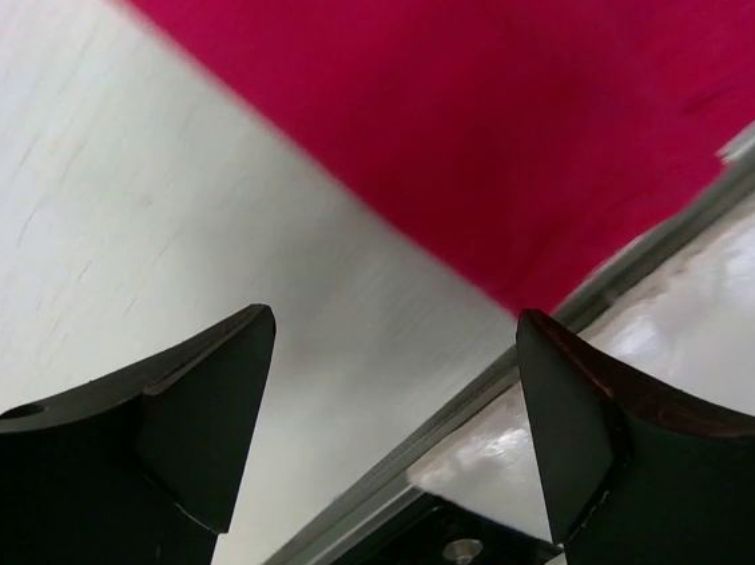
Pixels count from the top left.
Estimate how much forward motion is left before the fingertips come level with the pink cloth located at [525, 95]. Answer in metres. 0.039
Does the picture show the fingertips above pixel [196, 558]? yes
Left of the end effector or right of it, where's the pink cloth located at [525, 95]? right
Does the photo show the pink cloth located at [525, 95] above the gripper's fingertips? yes
